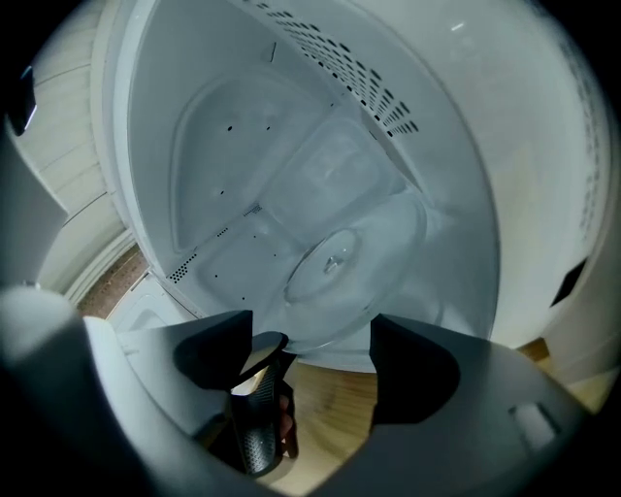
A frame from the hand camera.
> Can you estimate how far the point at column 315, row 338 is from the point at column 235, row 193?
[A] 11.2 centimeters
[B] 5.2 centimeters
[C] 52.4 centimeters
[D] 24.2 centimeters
D
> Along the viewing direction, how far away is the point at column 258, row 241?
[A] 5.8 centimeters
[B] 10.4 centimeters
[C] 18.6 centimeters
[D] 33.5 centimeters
D
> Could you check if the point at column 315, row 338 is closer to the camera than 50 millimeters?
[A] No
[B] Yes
A
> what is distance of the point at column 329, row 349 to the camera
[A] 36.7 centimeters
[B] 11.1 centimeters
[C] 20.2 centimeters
B
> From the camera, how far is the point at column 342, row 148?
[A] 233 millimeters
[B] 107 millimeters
A
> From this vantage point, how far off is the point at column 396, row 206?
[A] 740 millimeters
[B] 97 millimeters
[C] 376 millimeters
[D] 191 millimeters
D
